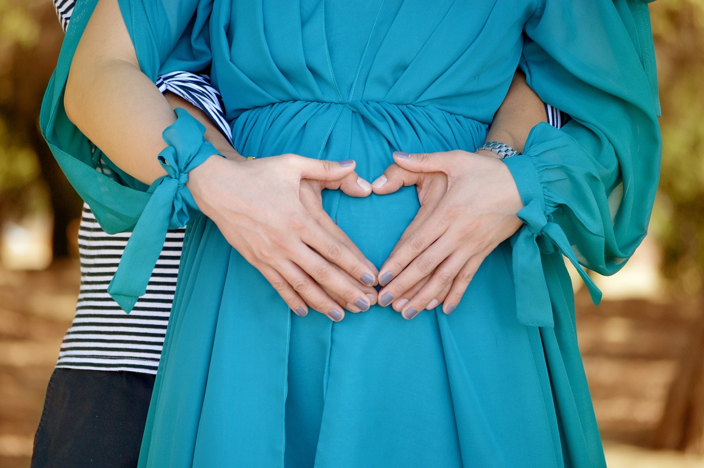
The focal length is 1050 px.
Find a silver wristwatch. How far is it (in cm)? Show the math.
Location: (499, 149)
Opposite edges: (477, 148), (521, 153)
Size in the image = √((521 − 477)² + (153 − 148)²) = 44 px
Real size ≈ 3.7 cm
Distance = focal length × real size / size in the image = 1050 × 3.7 / 44 = 88.3 cm
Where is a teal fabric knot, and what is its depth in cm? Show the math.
Location: (161, 208)
Opposite edges: (122, 308), (196, 121)
Size in the image = √((196 − 122)² + (308 − 121)²) = 201 px
Real size ≈ 15.6 cm
Distance = focal length × real size / size in the image = 1050 × 15.6 / 201 = 81.5 cm
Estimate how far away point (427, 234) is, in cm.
80.5
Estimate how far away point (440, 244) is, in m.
0.807
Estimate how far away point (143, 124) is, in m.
0.829
